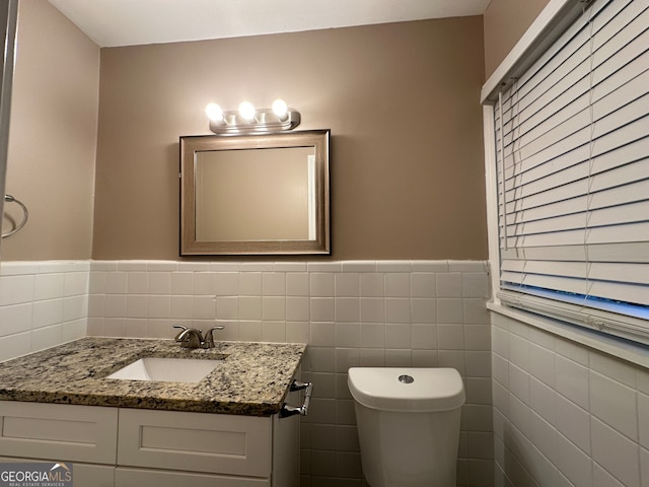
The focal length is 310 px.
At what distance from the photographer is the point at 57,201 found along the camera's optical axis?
1.35 m

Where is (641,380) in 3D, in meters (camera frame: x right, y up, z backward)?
(0.69, -0.30, -0.67)

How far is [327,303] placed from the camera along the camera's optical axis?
4.54ft

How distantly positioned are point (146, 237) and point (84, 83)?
796 mm

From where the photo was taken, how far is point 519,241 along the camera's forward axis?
1.16 metres

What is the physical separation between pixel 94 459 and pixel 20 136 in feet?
3.94

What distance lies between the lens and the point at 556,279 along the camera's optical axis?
958mm

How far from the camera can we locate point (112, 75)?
156 cm

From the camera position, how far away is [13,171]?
3.89ft

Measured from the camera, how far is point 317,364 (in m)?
1.38

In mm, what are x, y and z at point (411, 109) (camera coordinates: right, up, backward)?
(395, 612, -1408)

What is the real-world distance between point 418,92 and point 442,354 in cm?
117

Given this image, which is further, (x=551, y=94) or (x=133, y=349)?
(x=133, y=349)

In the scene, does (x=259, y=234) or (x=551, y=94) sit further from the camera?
(x=259, y=234)

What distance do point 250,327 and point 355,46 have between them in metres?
1.39

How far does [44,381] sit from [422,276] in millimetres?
1399

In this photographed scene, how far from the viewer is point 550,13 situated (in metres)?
0.89

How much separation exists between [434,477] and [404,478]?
4.1 inches

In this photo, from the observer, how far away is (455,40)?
1400mm

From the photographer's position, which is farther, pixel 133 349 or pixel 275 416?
pixel 133 349

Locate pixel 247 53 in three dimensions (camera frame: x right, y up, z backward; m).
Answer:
(-0.37, 0.92, -1.50)
